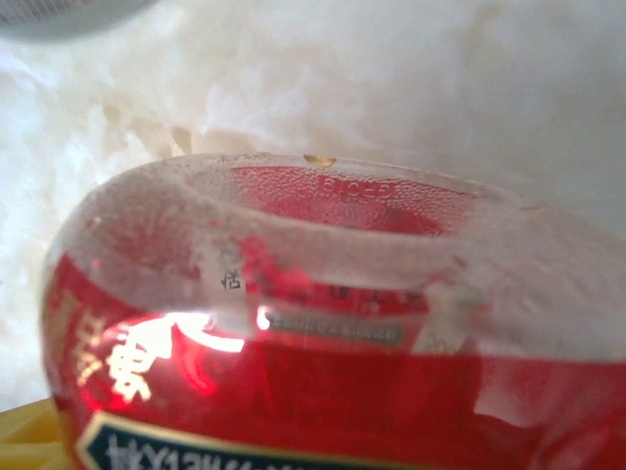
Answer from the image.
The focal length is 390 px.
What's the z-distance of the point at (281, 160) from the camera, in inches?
Roughly 5.9 in from the viewpoint.

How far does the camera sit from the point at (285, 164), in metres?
About 0.149 m from the camera.

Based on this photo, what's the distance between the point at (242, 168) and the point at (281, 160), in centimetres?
approx 1.6 cm

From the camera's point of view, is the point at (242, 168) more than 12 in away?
No.

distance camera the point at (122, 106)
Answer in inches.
Somewhere near 6.4 in.

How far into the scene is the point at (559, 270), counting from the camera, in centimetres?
That's 12.7 cm.

